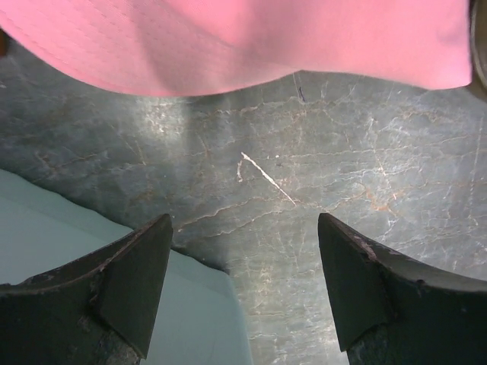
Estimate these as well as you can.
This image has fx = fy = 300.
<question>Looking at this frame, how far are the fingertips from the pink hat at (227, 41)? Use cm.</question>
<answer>~8 centimeters</answer>
